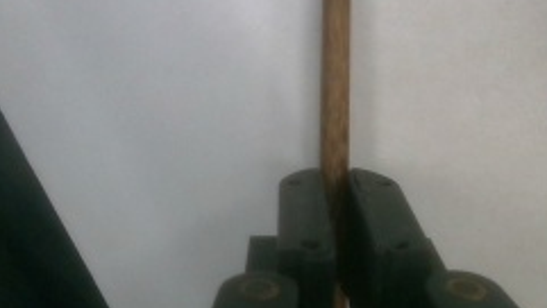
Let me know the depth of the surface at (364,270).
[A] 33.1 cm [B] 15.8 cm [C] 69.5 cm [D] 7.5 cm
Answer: D
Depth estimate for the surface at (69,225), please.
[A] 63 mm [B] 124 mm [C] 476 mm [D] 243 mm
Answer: B
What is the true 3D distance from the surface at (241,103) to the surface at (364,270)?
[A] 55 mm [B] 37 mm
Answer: A
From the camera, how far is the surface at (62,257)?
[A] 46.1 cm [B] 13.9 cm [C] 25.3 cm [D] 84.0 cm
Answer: B
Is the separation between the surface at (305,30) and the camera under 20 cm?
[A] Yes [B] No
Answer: A
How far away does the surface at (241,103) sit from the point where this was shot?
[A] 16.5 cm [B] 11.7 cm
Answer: B
